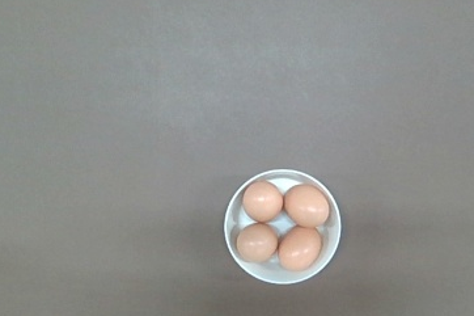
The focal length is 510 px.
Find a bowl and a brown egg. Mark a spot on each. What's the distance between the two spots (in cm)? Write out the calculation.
Bowl: at (284, 178), depth ≈ 54.7 cm
Brown egg: at (299, 251), depth ≈ 52.1 cm
Offset in the image plane ≈ 7.6 cm
Depth offset = 54.7 - 52.1 = 2.6 cm
Distance = sqrt(offset in the image plane^2 + depth offset^2) = sqrt(7.6^2 + 2.6^2) = 8.0 cm
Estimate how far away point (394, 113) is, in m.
0.56
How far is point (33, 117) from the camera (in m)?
0.55
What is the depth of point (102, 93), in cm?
54.9
